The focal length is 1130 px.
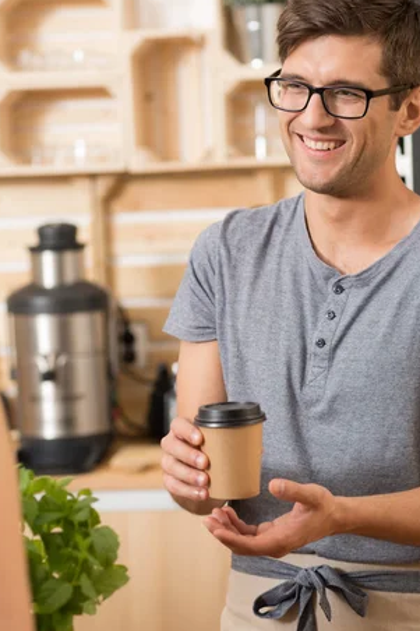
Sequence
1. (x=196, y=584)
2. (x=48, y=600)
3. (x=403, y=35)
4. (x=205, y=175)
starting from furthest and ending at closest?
(x=205, y=175), (x=196, y=584), (x=403, y=35), (x=48, y=600)

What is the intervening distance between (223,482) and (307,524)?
11cm

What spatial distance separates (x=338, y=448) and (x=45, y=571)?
22.8 inches

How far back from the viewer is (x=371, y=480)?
1.48m

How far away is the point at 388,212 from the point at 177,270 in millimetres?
1758

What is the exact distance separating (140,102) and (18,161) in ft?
1.28

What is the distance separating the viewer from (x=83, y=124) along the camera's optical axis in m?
3.24

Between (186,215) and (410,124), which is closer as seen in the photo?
(410,124)

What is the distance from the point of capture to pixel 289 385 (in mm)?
1521

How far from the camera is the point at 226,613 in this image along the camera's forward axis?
1595 millimetres

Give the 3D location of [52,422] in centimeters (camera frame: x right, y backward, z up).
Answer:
(-40, -289, -27)

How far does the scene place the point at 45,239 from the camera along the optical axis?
2905 millimetres

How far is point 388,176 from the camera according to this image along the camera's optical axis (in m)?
1.54

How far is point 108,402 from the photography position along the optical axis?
2961 mm

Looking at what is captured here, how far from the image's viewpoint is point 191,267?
1.66 metres

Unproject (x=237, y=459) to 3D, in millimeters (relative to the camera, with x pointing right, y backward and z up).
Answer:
(30, -1233, -158)

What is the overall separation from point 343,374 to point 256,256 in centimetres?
24

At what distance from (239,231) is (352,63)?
32 cm

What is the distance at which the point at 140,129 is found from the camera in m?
3.15

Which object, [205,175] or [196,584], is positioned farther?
[205,175]

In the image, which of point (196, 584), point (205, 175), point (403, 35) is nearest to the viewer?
point (403, 35)

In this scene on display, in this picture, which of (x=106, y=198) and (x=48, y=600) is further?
(x=106, y=198)

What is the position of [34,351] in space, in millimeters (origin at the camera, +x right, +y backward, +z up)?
(-448, -2891, -91)
